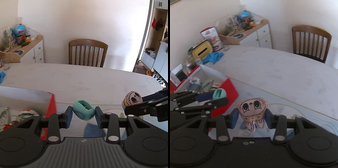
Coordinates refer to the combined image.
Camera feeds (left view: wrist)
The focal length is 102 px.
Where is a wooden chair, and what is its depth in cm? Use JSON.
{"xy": [88, 53], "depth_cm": 118.3}
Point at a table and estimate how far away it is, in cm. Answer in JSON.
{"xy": [85, 80], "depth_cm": 50.4}
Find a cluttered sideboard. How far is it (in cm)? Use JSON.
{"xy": [30, 48], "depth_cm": 76.8}
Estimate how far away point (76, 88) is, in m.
0.45
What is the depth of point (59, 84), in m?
0.46
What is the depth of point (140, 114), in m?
0.13
